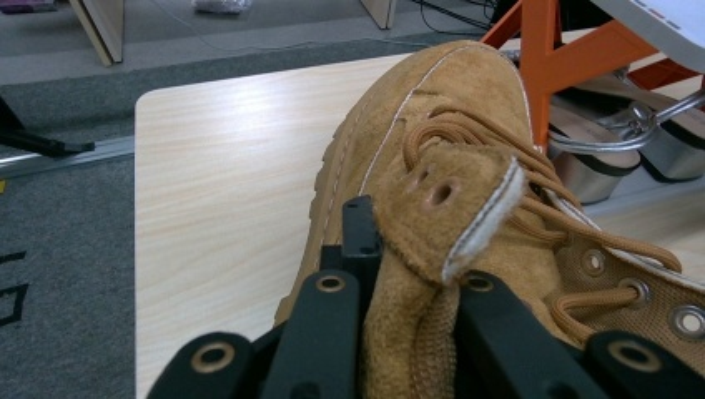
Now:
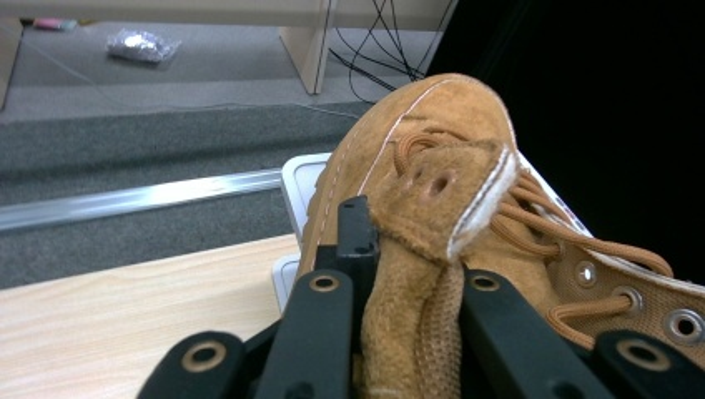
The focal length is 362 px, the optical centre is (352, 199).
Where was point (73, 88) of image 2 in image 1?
[173, 40]
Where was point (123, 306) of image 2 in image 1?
[327, 88]
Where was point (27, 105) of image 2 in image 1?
[139, 57]
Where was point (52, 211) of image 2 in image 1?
hidden
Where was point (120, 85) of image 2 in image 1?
[210, 35]
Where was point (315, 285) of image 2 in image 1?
on the gripper
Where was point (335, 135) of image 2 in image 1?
hidden
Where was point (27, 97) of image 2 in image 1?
[138, 50]
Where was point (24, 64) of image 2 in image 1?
[130, 24]
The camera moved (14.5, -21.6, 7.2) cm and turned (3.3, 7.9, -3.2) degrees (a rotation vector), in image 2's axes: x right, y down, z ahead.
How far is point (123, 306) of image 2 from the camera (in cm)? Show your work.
Match in image 1: (327, 88)
Lens distortion: small
Corrected for the turn = (327, 88) rotated by (-3.3, -7.9, 3.2) degrees = (283, 106)
Shift in y = 106 - 306 = -200 px
Pixels from centre = 106 - 199 = -93 px
Depth = (focal length × move down - pixels from centre × move ahead) / shift = (362 × (-21.6) - (-93) × 7.2) / (-200) = (-7819.2 - (-669.6)) / (-200) = -7149.6 / (-200) = 35.7 cm
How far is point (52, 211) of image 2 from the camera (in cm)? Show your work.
Match in image 1: hidden, so can't triangulate
Depth by eye ≈ 106.6 cm
